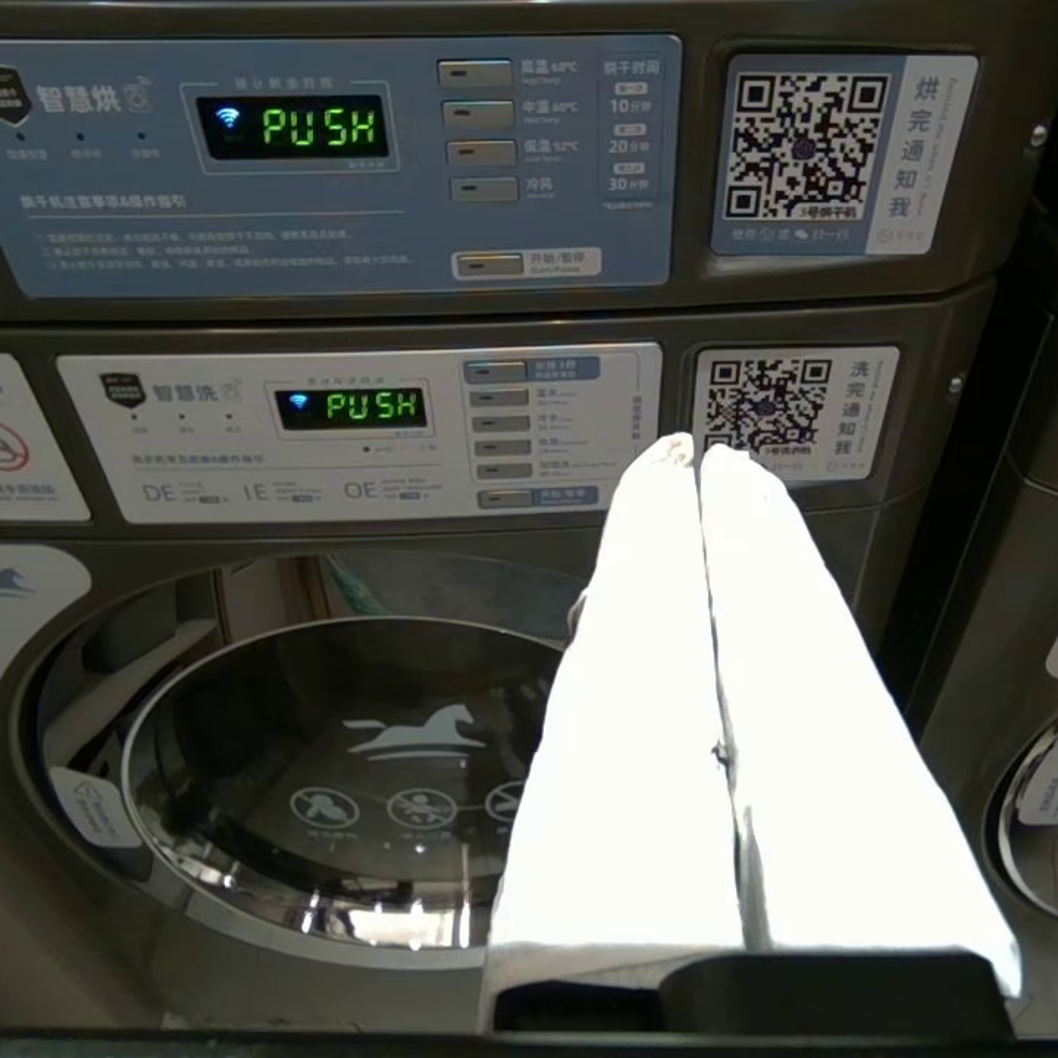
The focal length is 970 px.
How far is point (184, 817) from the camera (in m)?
0.76
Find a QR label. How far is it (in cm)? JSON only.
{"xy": [805, 115], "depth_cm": 39.4}
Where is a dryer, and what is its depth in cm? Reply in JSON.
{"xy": [199, 340], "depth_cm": 44.2}
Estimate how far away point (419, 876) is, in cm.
83.0
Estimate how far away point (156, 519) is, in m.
0.52
